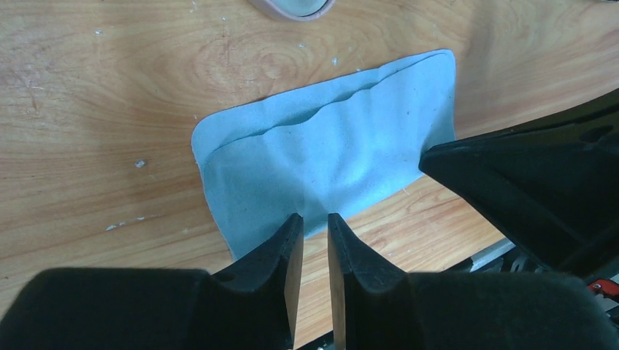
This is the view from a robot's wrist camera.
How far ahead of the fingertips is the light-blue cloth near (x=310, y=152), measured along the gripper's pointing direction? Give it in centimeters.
Around 1.6 cm forward.
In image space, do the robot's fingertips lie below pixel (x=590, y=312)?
No.
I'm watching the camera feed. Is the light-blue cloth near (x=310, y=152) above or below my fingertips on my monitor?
In the 2D image, the light-blue cloth near (x=310, y=152) is above the fingertips.
